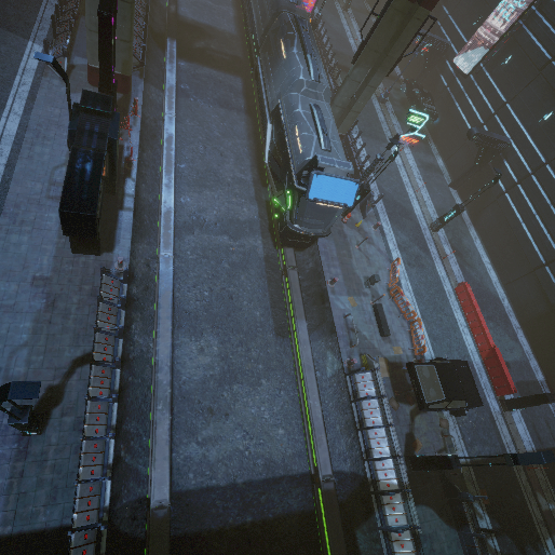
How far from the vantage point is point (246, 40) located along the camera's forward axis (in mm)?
27480

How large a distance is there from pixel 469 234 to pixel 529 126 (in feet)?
26.2

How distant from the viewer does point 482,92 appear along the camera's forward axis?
91.6 ft

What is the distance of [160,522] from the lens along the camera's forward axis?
37.5 feet

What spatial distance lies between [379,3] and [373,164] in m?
32.9

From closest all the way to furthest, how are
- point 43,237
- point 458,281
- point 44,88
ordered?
point 43,237 → point 44,88 → point 458,281

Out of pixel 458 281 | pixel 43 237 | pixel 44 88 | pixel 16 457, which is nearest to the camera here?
pixel 16 457

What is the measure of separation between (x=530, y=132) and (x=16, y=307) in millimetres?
31747

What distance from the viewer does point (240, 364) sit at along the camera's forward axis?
15.9 meters

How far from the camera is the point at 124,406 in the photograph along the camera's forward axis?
1266cm

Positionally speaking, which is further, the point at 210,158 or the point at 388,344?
the point at 210,158

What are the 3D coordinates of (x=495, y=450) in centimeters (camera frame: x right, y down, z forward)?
(1103, 882, 1813)

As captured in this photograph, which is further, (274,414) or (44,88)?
(44,88)

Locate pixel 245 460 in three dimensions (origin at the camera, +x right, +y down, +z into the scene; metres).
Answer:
(-1.33, 7.50, 14.09)

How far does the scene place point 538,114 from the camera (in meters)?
24.2

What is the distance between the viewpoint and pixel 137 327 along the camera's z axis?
47.4 ft

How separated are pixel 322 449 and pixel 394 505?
340cm

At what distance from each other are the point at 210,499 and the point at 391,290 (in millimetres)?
13808

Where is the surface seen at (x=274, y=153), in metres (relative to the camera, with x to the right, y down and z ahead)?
(-0.19, -7.01, 19.60)

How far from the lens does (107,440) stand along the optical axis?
37.5 ft

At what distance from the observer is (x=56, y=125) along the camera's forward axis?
16648 mm

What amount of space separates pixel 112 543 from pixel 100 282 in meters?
8.66
